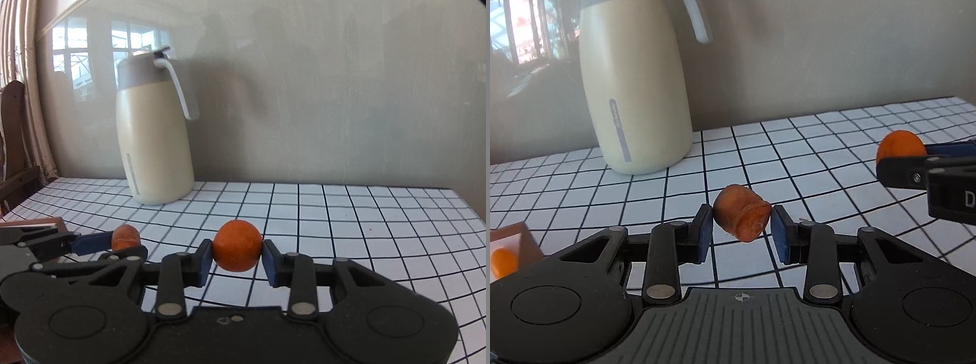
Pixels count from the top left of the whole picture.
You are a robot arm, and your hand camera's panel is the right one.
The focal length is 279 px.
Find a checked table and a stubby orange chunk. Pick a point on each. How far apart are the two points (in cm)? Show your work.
Checked table: at (836, 148), depth ≈ 36.1 cm
Stubby orange chunk: at (741, 217), depth ≈ 14.0 cm
Gap across the image ≈ 13.0 cm
Depth gap = 36.1 - 14.0 = 22.1 cm
Total distance = √(gap across the image² + depth gap²) = √(13.0² + 22.1²) = 25.6 cm
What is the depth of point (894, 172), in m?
0.147
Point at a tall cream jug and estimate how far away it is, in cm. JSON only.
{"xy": [635, 74], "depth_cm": 28.9}
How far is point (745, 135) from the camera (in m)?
0.416
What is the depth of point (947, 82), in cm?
51.9
